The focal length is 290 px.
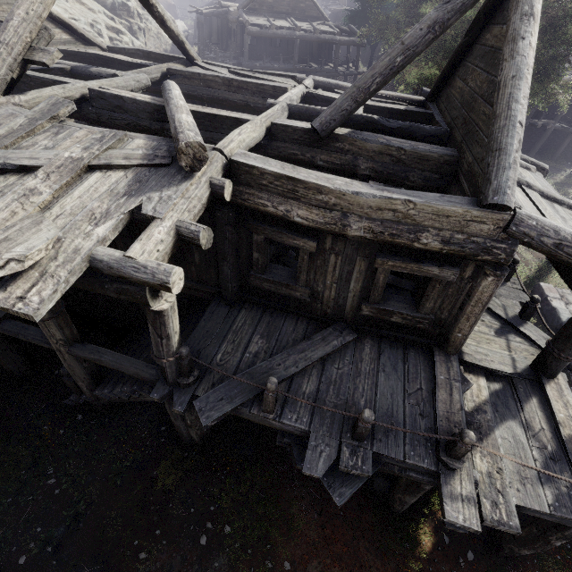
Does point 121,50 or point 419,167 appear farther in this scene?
point 121,50

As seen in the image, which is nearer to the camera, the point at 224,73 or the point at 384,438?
the point at 384,438

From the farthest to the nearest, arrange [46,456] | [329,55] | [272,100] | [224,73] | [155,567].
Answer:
1. [329,55]
2. [224,73]
3. [272,100]
4. [46,456]
5. [155,567]

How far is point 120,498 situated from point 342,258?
6.74 meters

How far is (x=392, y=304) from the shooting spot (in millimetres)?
5664

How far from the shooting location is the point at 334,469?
4695 millimetres

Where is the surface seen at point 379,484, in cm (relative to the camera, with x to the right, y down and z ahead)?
(214, 456, 655)

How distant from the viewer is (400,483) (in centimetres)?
577

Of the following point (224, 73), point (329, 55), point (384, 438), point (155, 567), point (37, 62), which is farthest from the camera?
point (329, 55)

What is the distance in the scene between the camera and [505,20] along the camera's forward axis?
550 cm

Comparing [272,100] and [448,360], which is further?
[272,100]

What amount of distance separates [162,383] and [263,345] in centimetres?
195

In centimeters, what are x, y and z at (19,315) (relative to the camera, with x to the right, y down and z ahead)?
(-269, 29, 288)

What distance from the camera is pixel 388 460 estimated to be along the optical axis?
15.4 ft

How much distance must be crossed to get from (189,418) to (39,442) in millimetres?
3647

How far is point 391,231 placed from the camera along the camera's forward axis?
4586mm

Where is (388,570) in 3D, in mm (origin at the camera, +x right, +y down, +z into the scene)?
(2066, 5746, 5773)

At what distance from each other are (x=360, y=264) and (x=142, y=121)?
638 centimetres

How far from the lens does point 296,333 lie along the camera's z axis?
6082mm

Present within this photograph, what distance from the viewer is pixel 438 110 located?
8.95 metres

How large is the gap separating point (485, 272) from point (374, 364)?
8.41ft

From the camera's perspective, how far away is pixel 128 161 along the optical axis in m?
4.33

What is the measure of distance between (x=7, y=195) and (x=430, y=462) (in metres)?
7.17
